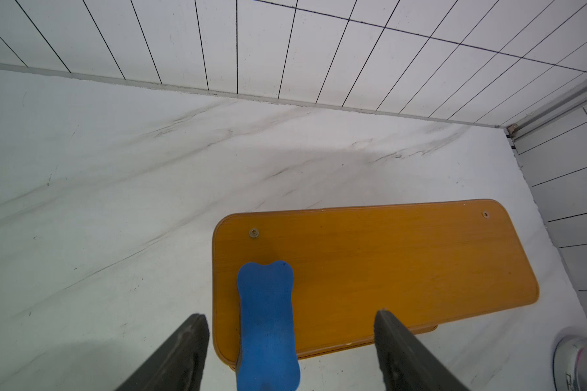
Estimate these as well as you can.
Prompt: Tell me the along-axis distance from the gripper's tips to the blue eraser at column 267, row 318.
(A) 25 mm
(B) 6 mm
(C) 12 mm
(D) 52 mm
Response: (A) 25 mm

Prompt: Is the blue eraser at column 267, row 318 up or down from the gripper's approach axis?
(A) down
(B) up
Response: (A) down

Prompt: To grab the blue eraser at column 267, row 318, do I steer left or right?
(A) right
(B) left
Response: (B) left

